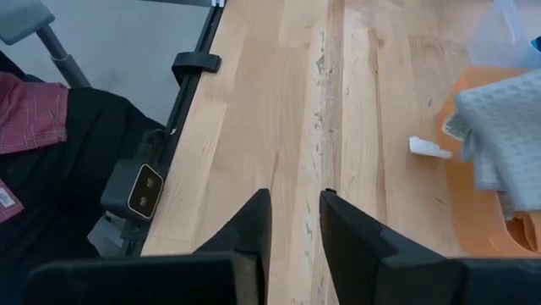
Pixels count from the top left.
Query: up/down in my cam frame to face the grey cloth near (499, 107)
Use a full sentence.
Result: As shown by the wrist cam, the gripper reaches the grey cloth near (499, 107) in aim by moving up.
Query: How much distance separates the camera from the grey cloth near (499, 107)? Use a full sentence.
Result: The camera sees the grey cloth near (499, 107) at a depth of 0.206 m.
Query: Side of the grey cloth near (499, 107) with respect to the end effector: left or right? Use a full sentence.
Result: Relative to the end effector, the grey cloth near (499, 107) falls on the right.
